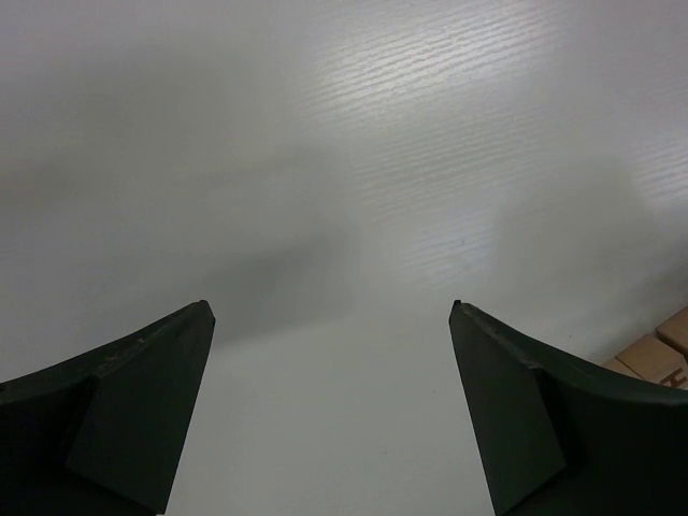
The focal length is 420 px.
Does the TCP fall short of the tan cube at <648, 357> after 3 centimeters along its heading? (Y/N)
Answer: Y
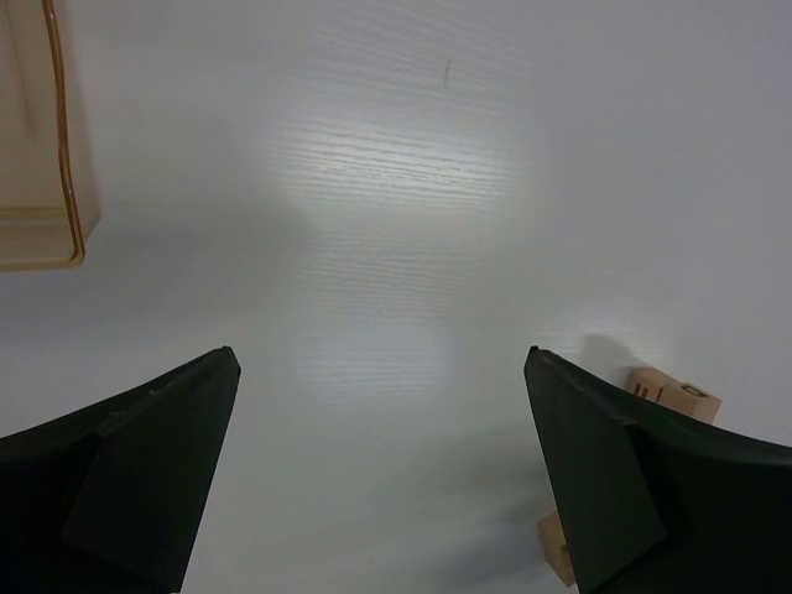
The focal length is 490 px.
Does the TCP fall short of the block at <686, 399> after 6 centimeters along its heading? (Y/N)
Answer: Y
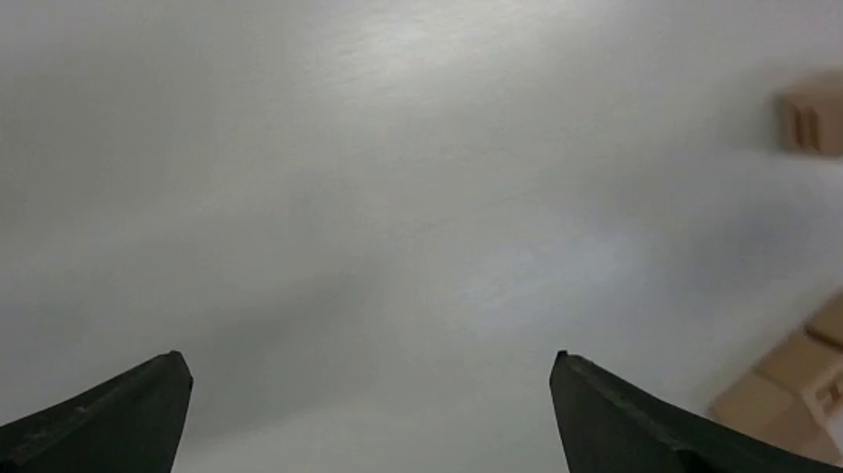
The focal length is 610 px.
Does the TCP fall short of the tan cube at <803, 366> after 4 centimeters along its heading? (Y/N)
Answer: Y
